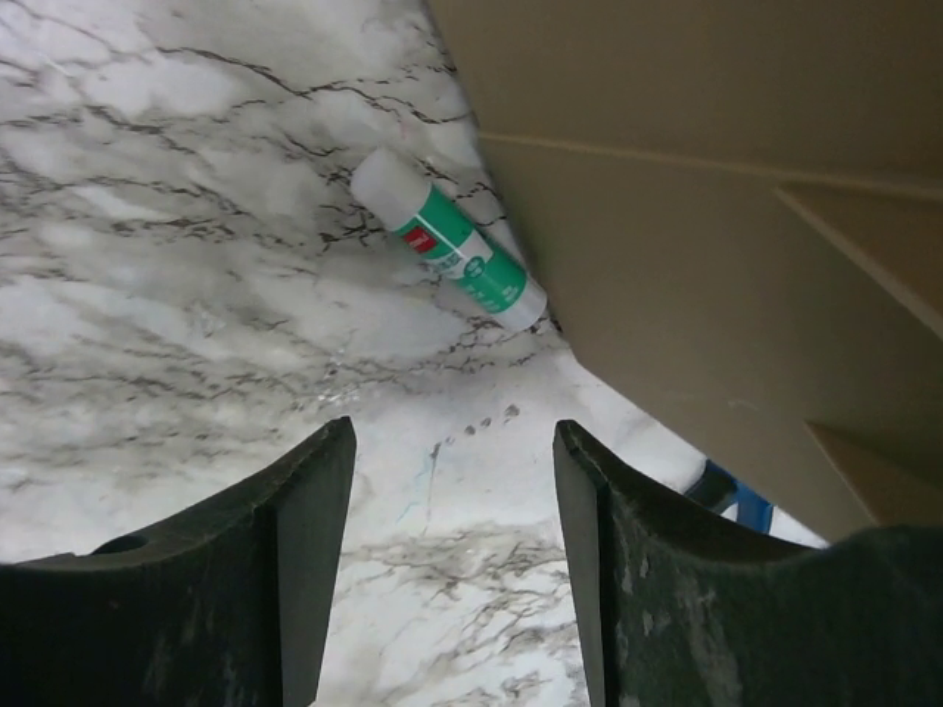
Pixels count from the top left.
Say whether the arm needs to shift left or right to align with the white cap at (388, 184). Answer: Left, no doubt.
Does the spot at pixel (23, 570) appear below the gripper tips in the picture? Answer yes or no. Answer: Yes.
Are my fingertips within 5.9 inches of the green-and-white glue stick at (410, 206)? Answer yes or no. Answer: yes
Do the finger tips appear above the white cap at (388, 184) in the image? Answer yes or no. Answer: No.
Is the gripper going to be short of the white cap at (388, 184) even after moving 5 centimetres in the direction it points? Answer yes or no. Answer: yes
